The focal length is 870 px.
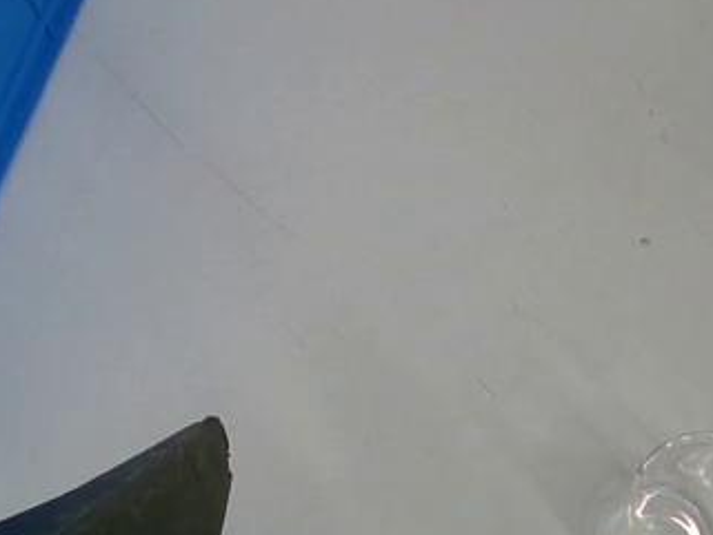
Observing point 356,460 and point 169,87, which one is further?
point 169,87

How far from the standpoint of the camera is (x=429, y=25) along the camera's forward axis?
0.454 metres

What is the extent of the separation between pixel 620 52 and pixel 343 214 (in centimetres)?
16.7

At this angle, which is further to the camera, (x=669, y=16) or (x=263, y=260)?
(x=669, y=16)

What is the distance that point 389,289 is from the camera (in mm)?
391

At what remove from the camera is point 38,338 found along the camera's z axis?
39.5 centimetres

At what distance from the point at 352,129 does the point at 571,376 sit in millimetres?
160

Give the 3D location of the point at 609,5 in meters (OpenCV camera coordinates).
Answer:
(0.132, -0.137, 0.451)

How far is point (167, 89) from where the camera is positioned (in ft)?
1.468

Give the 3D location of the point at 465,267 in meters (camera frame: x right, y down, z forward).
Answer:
(0.050, 0.000, 0.393)

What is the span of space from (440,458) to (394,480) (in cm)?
2.1

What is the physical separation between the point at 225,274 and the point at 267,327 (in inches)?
1.29

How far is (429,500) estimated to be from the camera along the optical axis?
0.348m

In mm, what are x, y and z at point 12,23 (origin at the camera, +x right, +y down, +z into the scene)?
(-150, -107, 423)

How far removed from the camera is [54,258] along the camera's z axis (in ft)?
1.350

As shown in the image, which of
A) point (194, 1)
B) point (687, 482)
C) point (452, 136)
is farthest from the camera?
point (194, 1)

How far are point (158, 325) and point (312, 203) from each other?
0.287ft

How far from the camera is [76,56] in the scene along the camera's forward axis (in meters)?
0.460

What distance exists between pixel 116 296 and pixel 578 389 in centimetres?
20.6

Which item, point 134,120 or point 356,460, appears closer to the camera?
point 356,460

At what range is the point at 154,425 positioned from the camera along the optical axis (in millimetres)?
373

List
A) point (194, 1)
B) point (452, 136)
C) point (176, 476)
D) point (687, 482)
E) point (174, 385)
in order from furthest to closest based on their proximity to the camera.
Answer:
point (194, 1)
point (452, 136)
point (174, 385)
point (687, 482)
point (176, 476)

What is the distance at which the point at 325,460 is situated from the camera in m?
0.360
